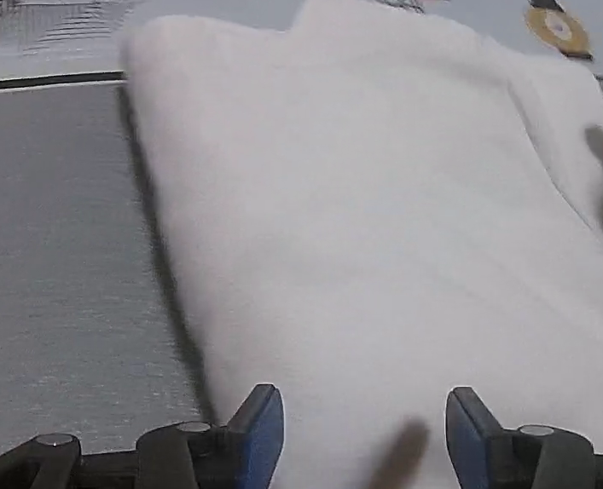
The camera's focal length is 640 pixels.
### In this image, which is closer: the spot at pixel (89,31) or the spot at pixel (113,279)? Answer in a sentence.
Of the spot at pixel (89,31) and the spot at pixel (113,279), nearest the camera position is the spot at pixel (113,279).

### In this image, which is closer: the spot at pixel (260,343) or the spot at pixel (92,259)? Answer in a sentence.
Of the spot at pixel (260,343) and the spot at pixel (92,259), nearest the camera position is the spot at pixel (260,343).

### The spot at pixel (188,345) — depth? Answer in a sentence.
The distance from the camera to the spot at pixel (188,345) is 237 millimetres.

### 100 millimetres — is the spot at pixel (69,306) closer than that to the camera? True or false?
False

